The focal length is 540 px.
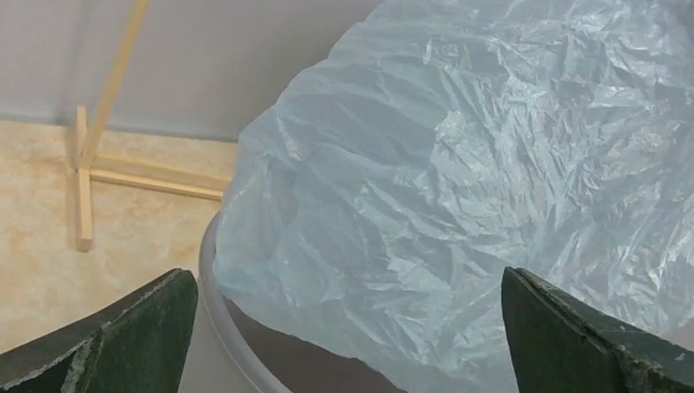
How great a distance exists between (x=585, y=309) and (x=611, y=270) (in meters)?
0.138

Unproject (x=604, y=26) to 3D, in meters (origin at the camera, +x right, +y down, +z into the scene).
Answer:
(0.120, -0.079, 0.249)

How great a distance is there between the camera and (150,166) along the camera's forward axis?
0.752 meters

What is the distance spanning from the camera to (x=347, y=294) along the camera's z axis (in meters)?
0.220

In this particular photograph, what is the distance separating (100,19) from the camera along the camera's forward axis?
2.437 feet

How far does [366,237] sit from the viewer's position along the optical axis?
222 millimetres

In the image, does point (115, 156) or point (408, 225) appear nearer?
point (408, 225)

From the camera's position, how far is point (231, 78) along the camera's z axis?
0.934m

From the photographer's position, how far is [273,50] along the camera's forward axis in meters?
0.937

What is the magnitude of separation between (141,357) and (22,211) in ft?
2.060

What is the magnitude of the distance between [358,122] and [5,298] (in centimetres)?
49.1

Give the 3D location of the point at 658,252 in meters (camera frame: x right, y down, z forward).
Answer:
(0.139, 0.025, 0.235)

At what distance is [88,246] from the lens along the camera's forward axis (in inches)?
25.13

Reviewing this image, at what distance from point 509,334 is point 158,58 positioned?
31.70 inches

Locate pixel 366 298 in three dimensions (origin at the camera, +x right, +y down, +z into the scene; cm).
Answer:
(0.8, 4.2, 21.9)

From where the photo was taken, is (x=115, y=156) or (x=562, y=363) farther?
(x=115, y=156)

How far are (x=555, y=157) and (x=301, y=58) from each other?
0.804m

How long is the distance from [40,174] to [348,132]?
606 mm

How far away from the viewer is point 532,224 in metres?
0.230

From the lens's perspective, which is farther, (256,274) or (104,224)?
(104,224)

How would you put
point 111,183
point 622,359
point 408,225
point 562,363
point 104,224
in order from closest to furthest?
1. point 622,359
2. point 562,363
3. point 408,225
4. point 104,224
5. point 111,183

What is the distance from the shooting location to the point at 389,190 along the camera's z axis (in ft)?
0.732

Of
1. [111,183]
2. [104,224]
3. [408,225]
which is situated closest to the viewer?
[408,225]
